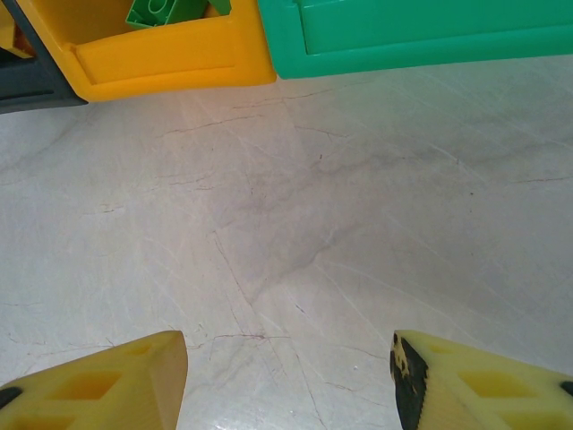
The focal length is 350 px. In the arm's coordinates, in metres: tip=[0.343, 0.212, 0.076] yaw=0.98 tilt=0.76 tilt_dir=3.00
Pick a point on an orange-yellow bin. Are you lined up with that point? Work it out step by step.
Orange-yellow bin: at (170, 54)
Spot straight below the gripper: (344, 325)
Error right in the image ≈ -0.067 m
Error up in the image ≈ 0.126 m
Image right, in the arm's axes = (cos(yaw), sin(yaw)) = (cos(0.98), sin(0.98)) = (0.557, 0.830)
Image up, in the arm's axes = (-sin(yaw), cos(yaw)) = (-0.830, 0.557)
Move = error right × image right + error up × image up = -0.067 × (0.557, 0.830) + 0.126 × (-0.830, 0.557) = (-0.142, 0.015) m
New position = tip + move = (0.343, 0.212) + (-0.142, 0.015) = (0.201, 0.227) m
Distance to move = √((-0.142)² + 0.015²) = 0.143 m
Lined up (within 0.02 m)? 0.143 ≥ 0.02, so no
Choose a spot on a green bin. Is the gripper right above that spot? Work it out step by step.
Green bin: at (412, 36)
Spot straight below the gripper: (344, 325)
Error right in the image ≈ 0.038 m
Error up in the image ≈ 0.103 m
Image right, in the arm's axes = (cos(yaw), sin(yaw)) = (cos(0.98), sin(0.98)) = (0.557, 0.830)
Image up, in the arm's axes = (-sin(yaw), cos(yaw)) = (-0.830, 0.557)
Move = error right × image right + error up × image up = 0.038 × (0.557, 0.830) + 0.103 × (-0.830, 0.557) = (-0.064, 0.089) m
New position = tip + move = (0.343, 0.212) + (-0.064, 0.089) = (0.279, 0.301) m
Distance to move = √((-0.064)² + 0.089²) = 0.110 m
Lined up (within 0.02 m)? 0.110 ≥ 0.02, so no
